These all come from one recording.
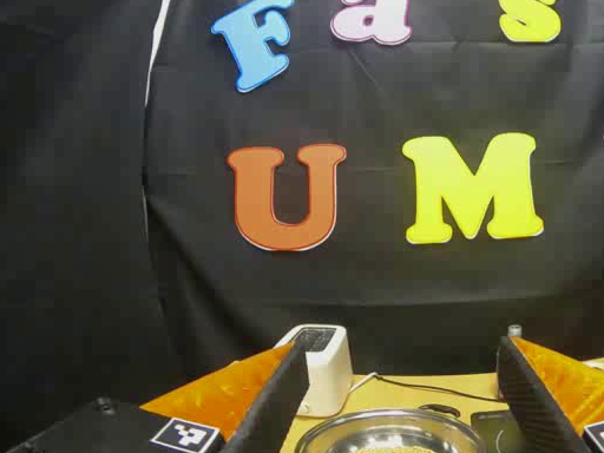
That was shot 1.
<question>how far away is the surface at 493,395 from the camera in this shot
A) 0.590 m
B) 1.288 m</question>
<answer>A</answer>
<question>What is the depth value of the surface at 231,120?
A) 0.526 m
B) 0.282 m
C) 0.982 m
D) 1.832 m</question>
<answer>C</answer>
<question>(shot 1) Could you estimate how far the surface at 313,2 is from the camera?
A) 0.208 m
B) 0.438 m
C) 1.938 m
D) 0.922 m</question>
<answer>D</answer>
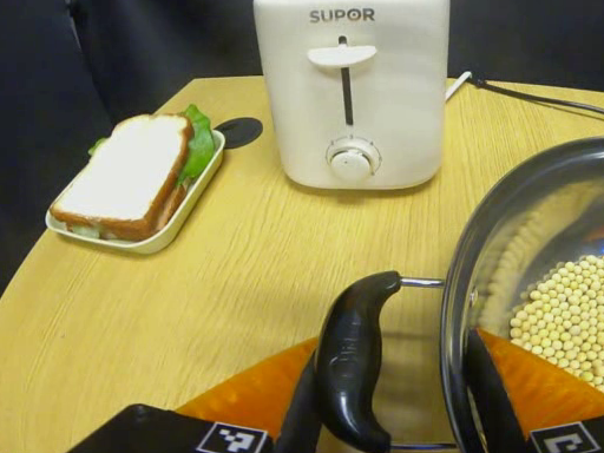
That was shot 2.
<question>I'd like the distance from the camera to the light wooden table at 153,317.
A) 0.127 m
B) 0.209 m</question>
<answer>B</answer>
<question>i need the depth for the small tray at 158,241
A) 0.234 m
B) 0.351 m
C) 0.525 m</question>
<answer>A</answer>
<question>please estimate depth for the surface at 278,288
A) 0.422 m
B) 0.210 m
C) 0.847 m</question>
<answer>B</answer>
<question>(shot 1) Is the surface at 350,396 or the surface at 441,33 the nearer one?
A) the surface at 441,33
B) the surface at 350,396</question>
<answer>B</answer>
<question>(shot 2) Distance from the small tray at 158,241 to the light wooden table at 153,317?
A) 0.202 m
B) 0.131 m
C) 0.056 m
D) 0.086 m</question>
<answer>C</answer>
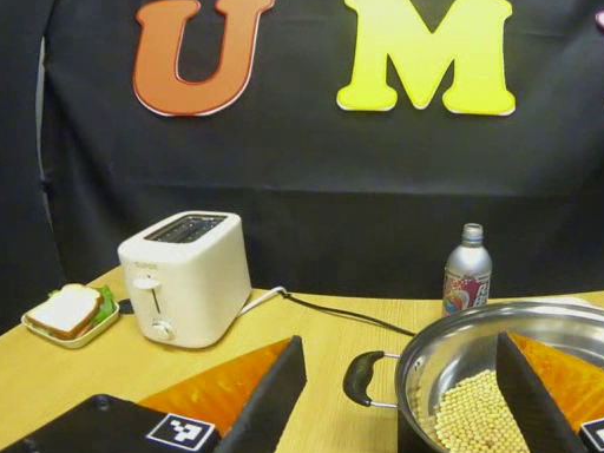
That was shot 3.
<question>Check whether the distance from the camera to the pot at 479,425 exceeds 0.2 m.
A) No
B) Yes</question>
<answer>B</answer>
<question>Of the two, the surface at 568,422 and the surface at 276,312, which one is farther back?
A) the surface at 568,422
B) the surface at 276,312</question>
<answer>B</answer>
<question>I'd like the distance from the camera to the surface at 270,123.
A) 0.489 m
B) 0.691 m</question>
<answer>B</answer>
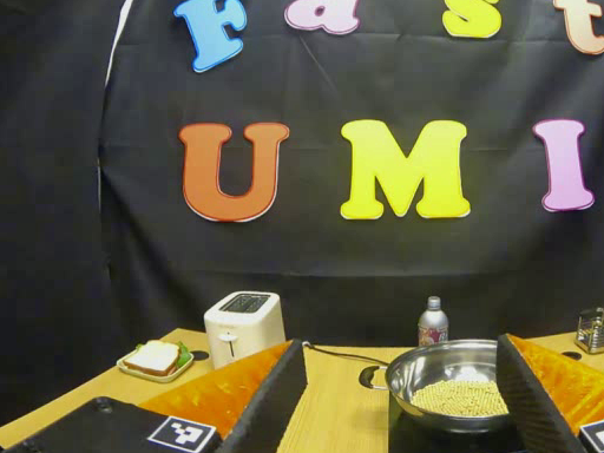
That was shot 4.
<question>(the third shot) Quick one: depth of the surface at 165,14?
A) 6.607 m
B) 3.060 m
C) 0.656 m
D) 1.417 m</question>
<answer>C</answer>
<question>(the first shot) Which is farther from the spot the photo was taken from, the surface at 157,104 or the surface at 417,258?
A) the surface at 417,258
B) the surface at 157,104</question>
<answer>B</answer>
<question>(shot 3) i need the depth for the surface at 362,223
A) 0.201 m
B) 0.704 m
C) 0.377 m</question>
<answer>B</answer>
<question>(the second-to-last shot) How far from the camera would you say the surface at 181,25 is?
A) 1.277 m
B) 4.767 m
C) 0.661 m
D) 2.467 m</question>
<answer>C</answer>
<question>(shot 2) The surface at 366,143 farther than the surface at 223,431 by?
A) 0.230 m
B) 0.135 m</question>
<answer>B</answer>
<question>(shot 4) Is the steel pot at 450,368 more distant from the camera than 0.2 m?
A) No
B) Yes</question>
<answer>B</answer>
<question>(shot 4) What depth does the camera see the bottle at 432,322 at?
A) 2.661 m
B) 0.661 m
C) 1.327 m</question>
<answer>B</answer>
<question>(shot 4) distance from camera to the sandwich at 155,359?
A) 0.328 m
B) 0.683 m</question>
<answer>B</answer>
